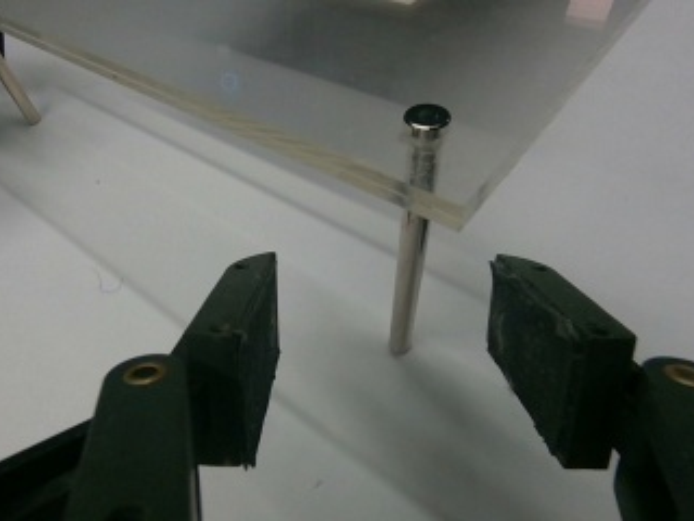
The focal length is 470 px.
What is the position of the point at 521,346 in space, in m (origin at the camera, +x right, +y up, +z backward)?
(0.030, -0.015, -0.082)

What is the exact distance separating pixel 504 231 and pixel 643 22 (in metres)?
0.12

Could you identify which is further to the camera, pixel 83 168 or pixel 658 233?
pixel 83 168

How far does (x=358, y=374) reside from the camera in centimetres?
12.7

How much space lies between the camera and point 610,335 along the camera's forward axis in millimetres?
65

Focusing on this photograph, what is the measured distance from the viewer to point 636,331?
12.2 centimetres

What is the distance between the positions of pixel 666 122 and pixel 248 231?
0.477ft

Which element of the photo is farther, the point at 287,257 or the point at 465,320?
the point at 287,257

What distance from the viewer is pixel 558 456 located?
2.86 inches

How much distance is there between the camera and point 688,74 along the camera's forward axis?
16.7 centimetres

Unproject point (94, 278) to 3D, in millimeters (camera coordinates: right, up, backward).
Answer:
(-88, -6, -162)

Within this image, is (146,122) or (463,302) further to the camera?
(146,122)

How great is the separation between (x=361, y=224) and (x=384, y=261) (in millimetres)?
17

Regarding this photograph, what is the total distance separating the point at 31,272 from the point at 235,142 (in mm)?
89

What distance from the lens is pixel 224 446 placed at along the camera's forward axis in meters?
0.07

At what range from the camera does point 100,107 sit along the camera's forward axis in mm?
221

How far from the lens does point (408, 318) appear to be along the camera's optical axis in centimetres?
11.7

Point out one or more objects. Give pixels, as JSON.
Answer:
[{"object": "clear acrylic panel", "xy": [319, 74]}]
